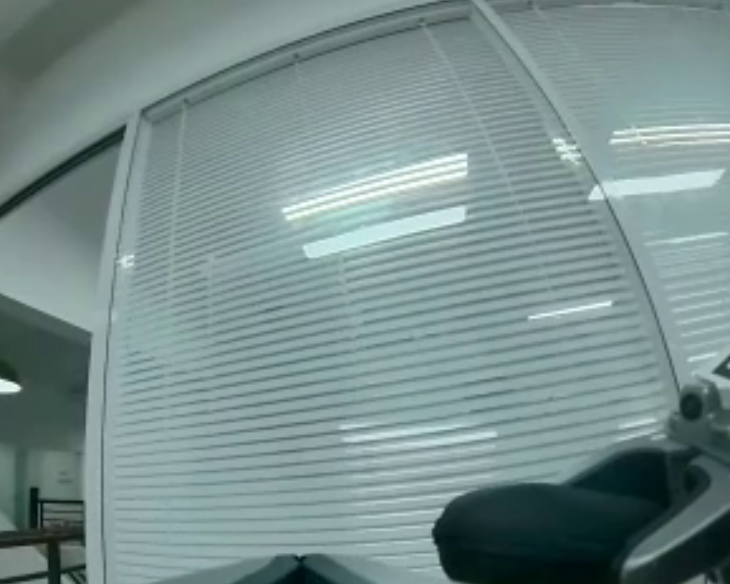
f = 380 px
The depth at point <620, 443> is five hundred fifty-two millimetres.
The picture puts point <31, 340> at a depth of one thousand eight hundred eighteen millimetres.
The depth at point <632, 375> is five hundred ninety-one millimetres.
The distance separating point <402, 418> and point <632, 375> is roughly three hundred ninety-six millimetres.
Measured from the camera, point <213, 350> is seven hundred twenty millimetres away.
The actual distance between point <213, 350> and point <31, 340> is close to two thousand eighty-nine millimetres.
Point <54, 304> and point <402, 418> differ in depth, and the closer of them is point <402, 418>.
